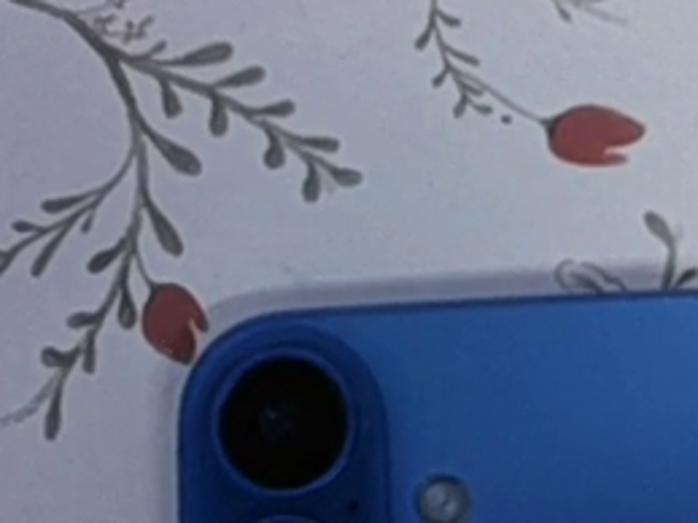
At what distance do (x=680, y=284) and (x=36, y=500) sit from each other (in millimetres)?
84

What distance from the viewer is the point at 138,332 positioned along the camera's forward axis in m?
0.114

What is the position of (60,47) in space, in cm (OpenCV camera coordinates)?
(-4.3, -3.2, 13.0)

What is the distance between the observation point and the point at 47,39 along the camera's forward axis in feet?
0.431

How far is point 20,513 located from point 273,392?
0.133 ft

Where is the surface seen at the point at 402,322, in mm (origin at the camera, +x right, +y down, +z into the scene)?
(6, 7, 99)

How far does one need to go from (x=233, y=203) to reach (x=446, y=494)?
0.047 m

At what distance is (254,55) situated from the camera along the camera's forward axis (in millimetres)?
124

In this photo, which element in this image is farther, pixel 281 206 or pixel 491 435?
pixel 281 206

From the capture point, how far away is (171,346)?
11.3cm

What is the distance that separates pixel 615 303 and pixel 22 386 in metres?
0.075

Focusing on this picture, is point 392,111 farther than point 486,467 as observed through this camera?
Yes

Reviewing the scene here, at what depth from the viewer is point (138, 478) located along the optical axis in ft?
0.355

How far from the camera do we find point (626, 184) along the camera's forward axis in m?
0.109

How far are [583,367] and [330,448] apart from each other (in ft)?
0.092

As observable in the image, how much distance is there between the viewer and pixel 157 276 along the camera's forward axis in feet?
0.380

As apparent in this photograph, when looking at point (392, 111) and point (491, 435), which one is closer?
point (491, 435)

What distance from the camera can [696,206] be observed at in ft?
0.350

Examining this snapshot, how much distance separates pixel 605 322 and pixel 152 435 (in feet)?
0.182

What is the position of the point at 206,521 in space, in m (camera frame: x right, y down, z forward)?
(-0.016, 0.027, 0.094)

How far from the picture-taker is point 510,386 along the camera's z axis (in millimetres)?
94
